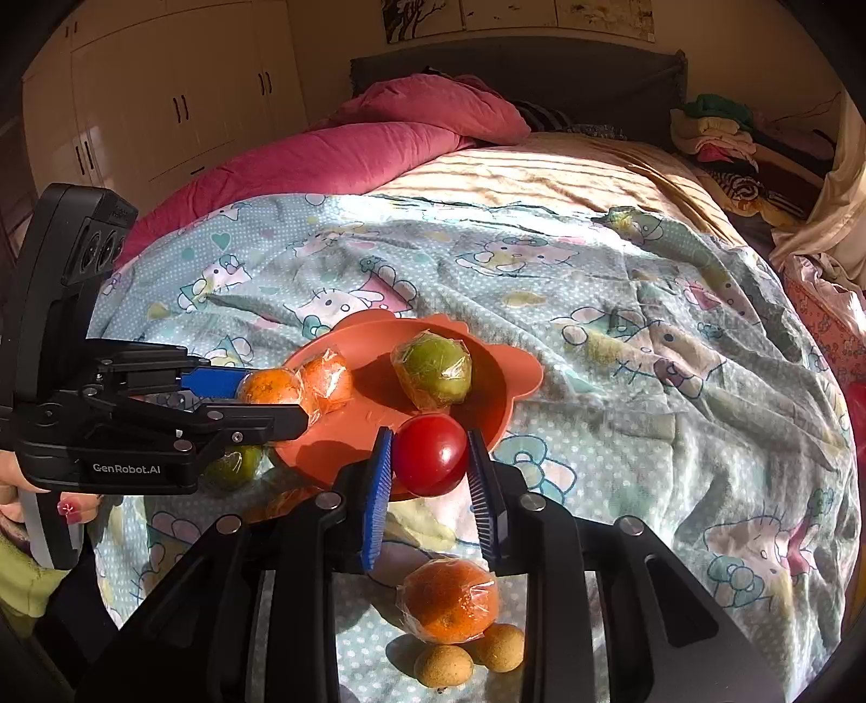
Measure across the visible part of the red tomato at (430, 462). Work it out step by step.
Physical span ≈ 2.9 cm
Opposite edges: (430, 413), (430, 496)
Span in pixels = 496 − 413 = 83 px
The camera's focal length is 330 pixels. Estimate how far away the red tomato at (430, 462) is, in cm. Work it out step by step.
Distance from the camera = focal length × physical span / span in pixels = 330 × 2.9 / 83 = 11.5 cm
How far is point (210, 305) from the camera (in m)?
0.327
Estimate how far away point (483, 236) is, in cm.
36.4
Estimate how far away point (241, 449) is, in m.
0.163
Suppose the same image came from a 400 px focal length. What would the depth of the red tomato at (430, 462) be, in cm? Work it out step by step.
Distance from the camera = focal length × physical span / span in pixels = 400 × 2.9 / 83 = 14.0 cm
